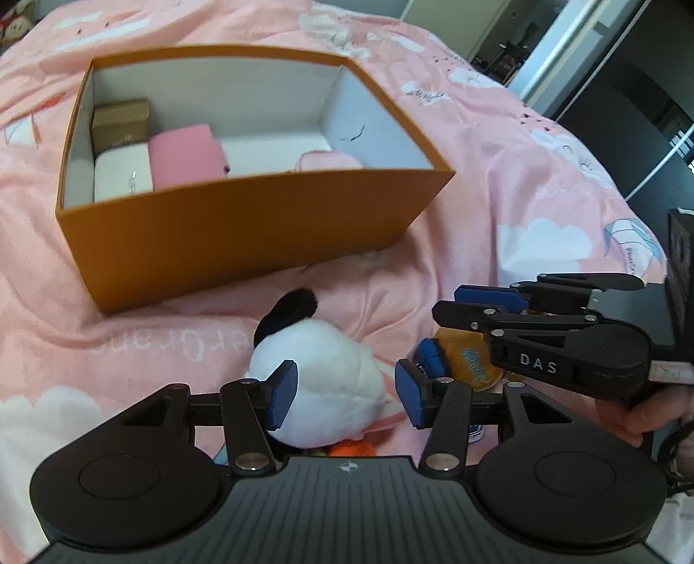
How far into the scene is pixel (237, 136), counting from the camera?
33.4 cm
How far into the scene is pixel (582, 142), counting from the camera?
145.8 cm
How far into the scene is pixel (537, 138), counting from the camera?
46.1 cm
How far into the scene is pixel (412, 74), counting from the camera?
68.5 cm
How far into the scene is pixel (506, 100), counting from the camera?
61.9 cm
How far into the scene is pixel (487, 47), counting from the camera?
322.4 cm
